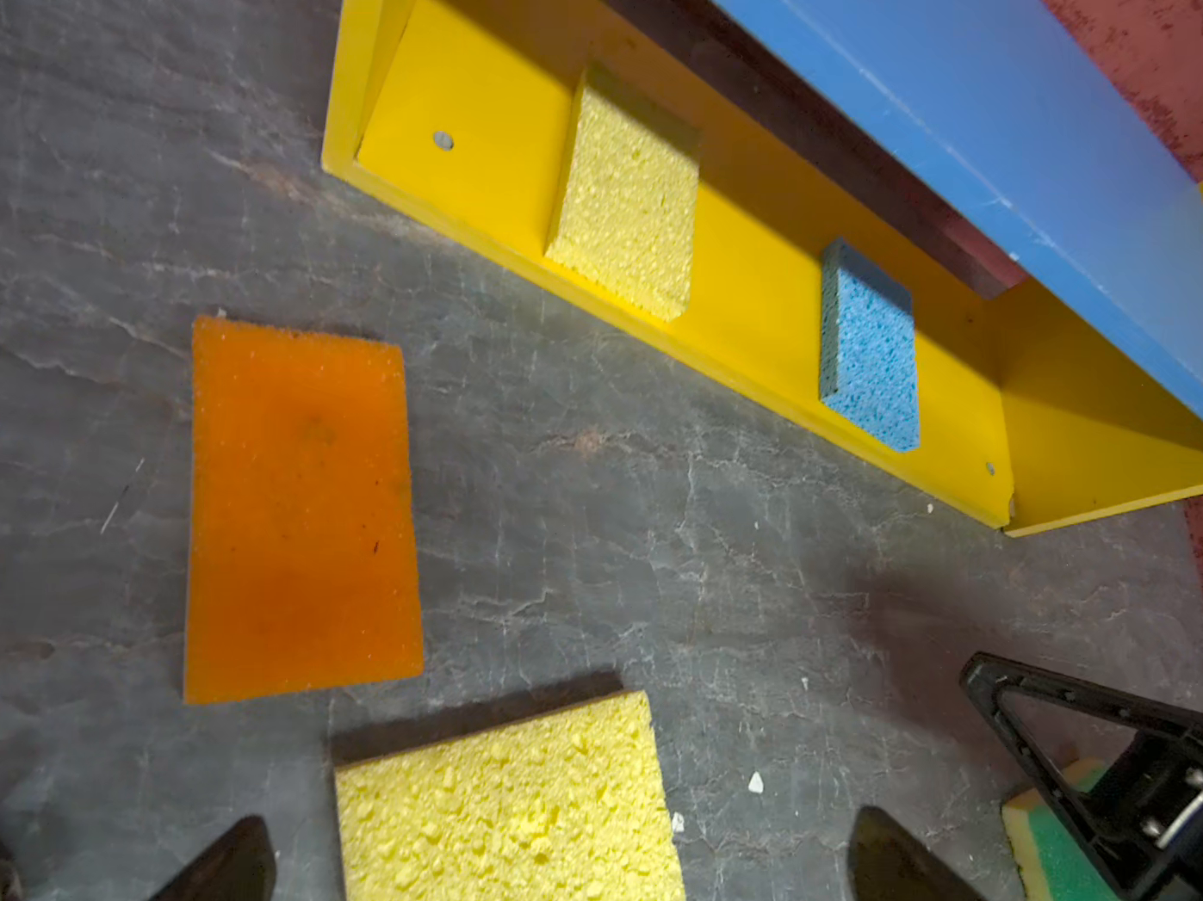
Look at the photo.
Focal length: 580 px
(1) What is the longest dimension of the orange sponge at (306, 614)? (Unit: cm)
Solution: 11.3 cm, roughly.
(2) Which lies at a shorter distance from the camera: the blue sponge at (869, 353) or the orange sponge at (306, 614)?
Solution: The closer one is the orange sponge.
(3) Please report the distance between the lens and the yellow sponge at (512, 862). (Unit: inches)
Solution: It's roughly 7.8 in from the lens.
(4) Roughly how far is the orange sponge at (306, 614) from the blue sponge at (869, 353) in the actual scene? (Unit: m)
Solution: approx 0.352 m
